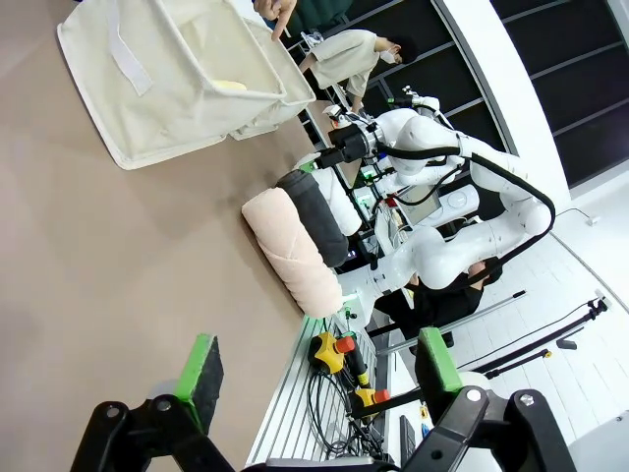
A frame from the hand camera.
Prompt: How far is pixel x=594, y=177 from me, looking through this camera? Report lengths in inches. Return JSON.
Response: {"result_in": 142.6}

Prompt: Has pixel x=592, y=210 got more than 80 inches of space between it and the camera? Return JSON.
Response: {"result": true}

Prompt: How far is pixel x=58, y=388 from me, looking through this camera? Report lengths in inches. Return JSON.
Response: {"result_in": 7.3}

Prompt: What's the distance between pixel x=582, y=153 and pixel x=594, y=177? Report lengths in inches. Return JSON.
Response: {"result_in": 14.4}

Prompt: Does the camera see pixel x=367, y=395 at a greater distance than pixel x=582, y=153? Return JSON.
Response: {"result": false}

Prompt: What is the depth value of pixel x=184, y=346? Report lengths in inches. Return JSON.
Response: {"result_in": 12.5}

Prompt: Pixel x=208, y=94 is how far from the camera? Report lengths in inches. Return JSON.
Response: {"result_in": 11.9}

